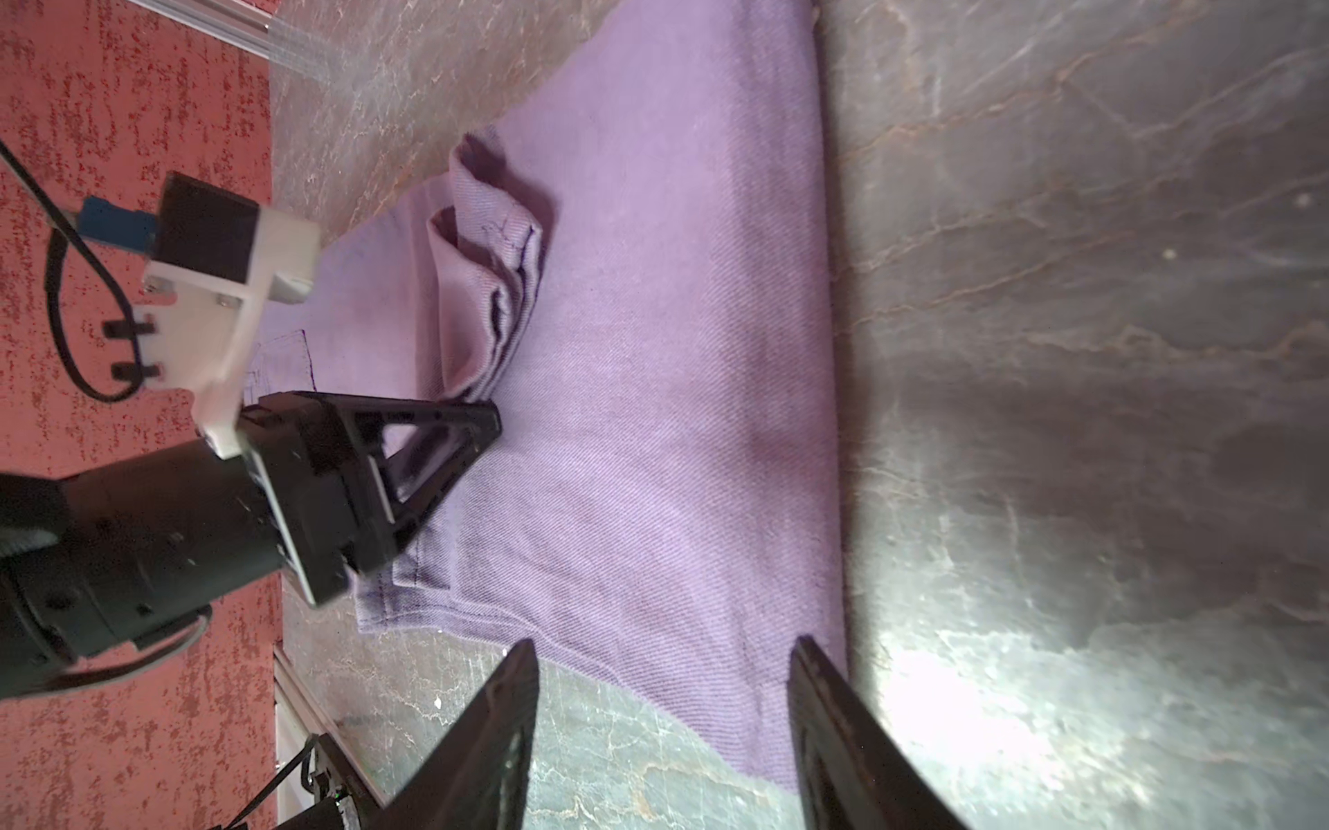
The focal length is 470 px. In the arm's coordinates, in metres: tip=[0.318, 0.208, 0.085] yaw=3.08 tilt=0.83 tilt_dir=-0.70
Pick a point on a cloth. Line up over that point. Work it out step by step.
Cloth: pixel (634, 537)
Going straight down, the gripper lands at: (791, 587)
Gap right in the image ≈ -0.056 m
Gap up in the image ≈ 0.006 m
Image right, in the arm's axes = (cos(yaw), sin(yaw)) = (cos(3.08), sin(3.08)) = (-0.998, 0.062)
Image up, in the arm's axes = (-sin(yaw), cos(yaw)) = (-0.062, -0.998)
Move = gap right × image right + gap up × image up = -0.056 × (-0.998, 0.062) + 0.006 × (-0.062, -0.998) = (0.056, -0.009) m
Goal = tip + move = (0.318, 0.208) + (0.056, -0.009) = (0.374, 0.199) m
Length of the move = √(0.056² + (-0.009)²) = 0.057 m
Lined up to begin with (within 0.02 m)? 0.057 ≥ 0.02, so no
